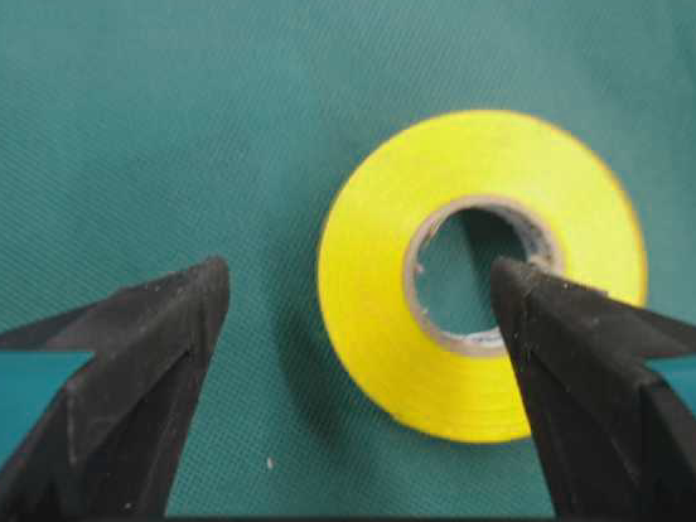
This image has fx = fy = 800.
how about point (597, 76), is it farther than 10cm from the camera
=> Yes.
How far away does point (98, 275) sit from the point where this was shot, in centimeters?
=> About 18.6cm.
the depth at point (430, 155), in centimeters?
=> About 17.4cm.
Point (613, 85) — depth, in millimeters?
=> About 196mm.
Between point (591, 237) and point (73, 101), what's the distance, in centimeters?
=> About 12.2cm.
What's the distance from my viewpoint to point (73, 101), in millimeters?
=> About 185mm.
